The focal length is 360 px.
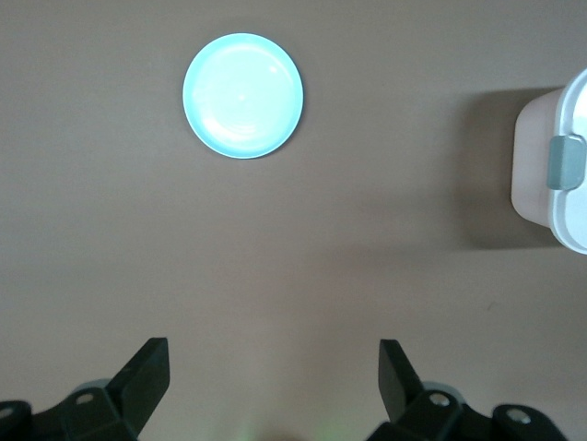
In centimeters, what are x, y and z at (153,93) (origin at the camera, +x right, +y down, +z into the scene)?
(-22.3, -20.2, 56.9)

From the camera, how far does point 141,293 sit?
0.625 meters

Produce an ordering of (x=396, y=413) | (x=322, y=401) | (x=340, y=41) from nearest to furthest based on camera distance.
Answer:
(x=396, y=413)
(x=340, y=41)
(x=322, y=401)

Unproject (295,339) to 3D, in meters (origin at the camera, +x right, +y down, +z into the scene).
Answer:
(0.003, 0.213, 0.633)

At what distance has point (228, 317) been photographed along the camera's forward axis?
0.629m

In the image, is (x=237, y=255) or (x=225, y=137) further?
(x=237, y=255)

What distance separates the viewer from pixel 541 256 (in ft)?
1.968

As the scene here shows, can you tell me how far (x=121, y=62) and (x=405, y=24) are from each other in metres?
0.447

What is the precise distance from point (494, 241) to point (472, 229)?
44 millimetres

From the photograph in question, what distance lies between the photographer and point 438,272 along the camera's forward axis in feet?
1.997

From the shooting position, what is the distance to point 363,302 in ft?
2.033

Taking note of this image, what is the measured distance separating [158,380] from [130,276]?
20.96 inches

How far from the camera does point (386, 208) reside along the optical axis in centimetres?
59.2

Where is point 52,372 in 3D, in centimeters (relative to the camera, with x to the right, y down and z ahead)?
(-44.6, 28.0, 65.4)

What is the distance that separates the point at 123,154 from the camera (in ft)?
1.922

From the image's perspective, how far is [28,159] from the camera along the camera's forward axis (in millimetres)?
590

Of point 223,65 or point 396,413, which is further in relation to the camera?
point 223,65

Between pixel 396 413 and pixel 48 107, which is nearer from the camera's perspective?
pixel 396 413

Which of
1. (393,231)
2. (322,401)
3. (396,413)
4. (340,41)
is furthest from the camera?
(322,401)

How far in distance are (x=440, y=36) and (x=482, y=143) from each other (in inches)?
7.03

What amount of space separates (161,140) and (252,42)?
209mm

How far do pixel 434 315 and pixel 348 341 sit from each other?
0.158 m

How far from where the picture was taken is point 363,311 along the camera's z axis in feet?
2.042
